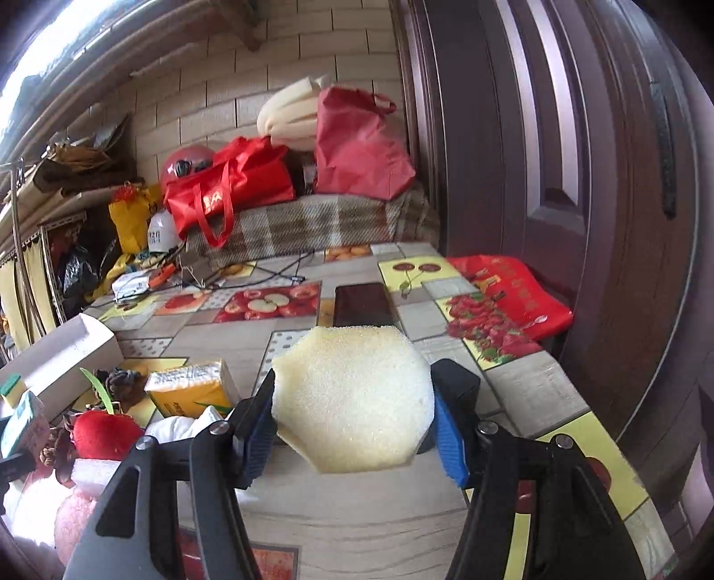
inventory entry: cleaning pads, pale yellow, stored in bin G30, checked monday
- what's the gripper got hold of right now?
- it's holding a pale, spongy-looking piece with angled edges.
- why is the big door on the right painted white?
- it's not white, it's dark brown.
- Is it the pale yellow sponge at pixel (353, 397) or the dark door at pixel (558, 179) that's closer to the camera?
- The pale yellow sponge.
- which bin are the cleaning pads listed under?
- the cleaning pads are listed under bin G30.
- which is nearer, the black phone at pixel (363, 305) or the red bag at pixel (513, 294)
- The black phone.
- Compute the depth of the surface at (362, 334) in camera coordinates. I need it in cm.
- Around 11.8 centimeters.
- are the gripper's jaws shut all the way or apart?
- they're apart, partly open around an object.
